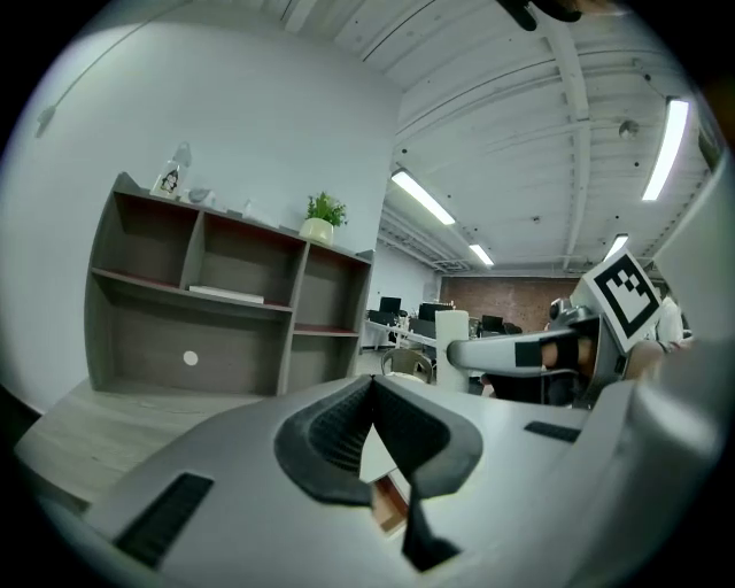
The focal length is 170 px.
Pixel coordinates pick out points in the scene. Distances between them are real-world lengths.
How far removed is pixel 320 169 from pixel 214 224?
18.19 inches

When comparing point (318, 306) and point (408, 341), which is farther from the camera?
point (408, 341)

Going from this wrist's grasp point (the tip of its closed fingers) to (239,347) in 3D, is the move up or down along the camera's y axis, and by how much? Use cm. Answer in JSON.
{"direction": "down", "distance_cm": 12.6}

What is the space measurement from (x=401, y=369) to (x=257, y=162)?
2009 mm

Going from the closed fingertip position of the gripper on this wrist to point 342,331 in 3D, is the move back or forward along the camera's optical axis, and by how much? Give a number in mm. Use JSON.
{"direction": "forward", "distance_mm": 500}

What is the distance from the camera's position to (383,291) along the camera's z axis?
166.21 inches

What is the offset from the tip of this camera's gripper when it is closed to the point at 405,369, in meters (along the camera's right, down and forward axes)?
(0.406, 0.788, 1.684)

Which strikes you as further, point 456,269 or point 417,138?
point 456,269

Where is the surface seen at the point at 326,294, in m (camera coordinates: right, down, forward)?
(-0.163, 0.006, 0.666)

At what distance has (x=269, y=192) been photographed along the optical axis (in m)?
0.506

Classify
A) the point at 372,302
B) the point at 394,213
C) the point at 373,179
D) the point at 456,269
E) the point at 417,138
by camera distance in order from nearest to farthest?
1. the point at 373,179
2. the point at 417,138
3. the point at 394,213
4. the point at 372,302
5. the point at 456,269

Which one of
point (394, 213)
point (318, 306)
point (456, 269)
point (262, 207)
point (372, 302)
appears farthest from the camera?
point (456, 269)

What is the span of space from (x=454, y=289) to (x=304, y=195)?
5577mm

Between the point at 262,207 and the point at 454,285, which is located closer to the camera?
the point at 262,207

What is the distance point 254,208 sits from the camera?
408mm

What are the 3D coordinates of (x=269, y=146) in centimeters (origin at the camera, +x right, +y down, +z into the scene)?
(-36.9, -54.8, 47.8)

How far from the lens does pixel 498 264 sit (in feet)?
13.951

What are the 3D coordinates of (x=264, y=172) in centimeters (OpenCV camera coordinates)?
(-36.6, -42.6, 48.7)

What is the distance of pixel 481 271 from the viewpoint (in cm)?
462.1

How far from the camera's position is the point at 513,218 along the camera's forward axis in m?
2.280

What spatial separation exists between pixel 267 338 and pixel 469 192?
9.321 ft

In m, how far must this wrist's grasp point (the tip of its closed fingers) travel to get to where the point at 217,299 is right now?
0.452

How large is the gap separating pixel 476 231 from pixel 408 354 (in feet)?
9.301

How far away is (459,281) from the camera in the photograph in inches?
202.80

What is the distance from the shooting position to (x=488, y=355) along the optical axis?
0.379 feet

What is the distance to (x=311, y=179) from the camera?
0.595 metres

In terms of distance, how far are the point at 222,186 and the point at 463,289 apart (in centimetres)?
572.7
